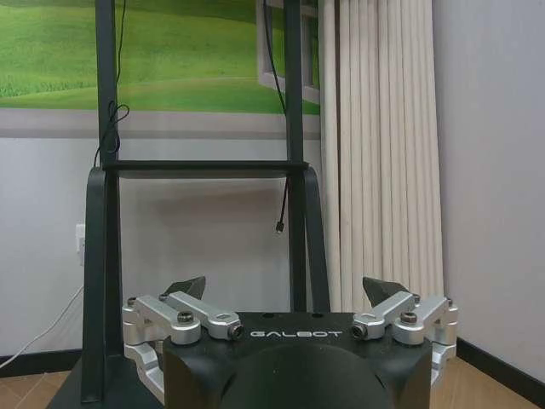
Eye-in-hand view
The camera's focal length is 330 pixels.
camera depth of point (238, 57): 107.8 centimetres
camera depth of point (414, 65): 103.5 centimetres
camera depth of point (236, 179): 108.6 centimetres
camera depth of point (160, 76): 103.6 centimetres
